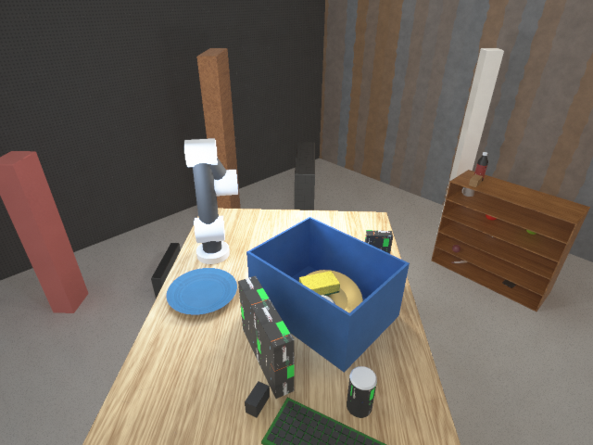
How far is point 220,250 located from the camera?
151.5 centimetres

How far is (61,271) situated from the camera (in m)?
2.286

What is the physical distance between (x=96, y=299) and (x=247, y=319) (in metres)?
1.860

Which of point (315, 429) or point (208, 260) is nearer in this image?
point (315, 429)

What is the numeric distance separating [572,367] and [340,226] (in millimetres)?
1563

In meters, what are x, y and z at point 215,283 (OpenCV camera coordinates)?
(-0.296, 0.221, 1.398)

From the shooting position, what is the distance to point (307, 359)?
112.0 centimetres

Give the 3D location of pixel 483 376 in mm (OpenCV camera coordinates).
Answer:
(996, 823, 2044)

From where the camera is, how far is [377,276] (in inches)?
49.46

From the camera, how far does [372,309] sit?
3.483 ft

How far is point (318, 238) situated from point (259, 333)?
0.481m

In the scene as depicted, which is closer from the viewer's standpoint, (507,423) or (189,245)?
(189,245)

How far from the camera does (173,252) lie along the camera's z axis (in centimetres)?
264.4

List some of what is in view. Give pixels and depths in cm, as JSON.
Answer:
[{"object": "can", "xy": [361, 391], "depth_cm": 90.9}, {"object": "box", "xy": [268, 336], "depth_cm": 93.3}, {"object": "plate", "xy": [201, 291], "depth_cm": 135.9}]

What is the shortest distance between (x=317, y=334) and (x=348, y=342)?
0.362 feet

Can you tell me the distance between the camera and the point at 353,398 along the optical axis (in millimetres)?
936

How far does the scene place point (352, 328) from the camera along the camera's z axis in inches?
39.70

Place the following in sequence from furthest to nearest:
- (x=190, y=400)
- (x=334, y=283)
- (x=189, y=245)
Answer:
(x=189, y=245)
(x=334, y=283)
(x=190, y=400)
